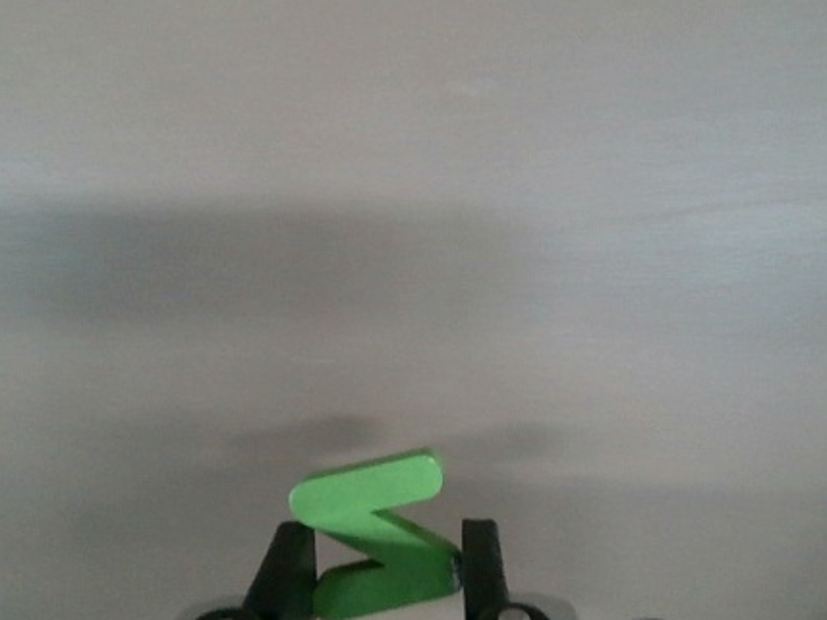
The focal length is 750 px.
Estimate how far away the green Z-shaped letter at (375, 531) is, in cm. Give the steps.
Actual size ≈ 2.9 cm
Opposite edges: (360, 465), (393, 610)
Size in pixels = √((393 − 360)² + (610 − 465)²) = 149 px
Distance = focal length × actual size ÷ size in pixels = 750 × 2.9 ÷ 149 = 14.6 cm
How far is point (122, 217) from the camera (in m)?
0.19
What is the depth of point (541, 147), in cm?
19.0
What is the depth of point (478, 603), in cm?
12.5
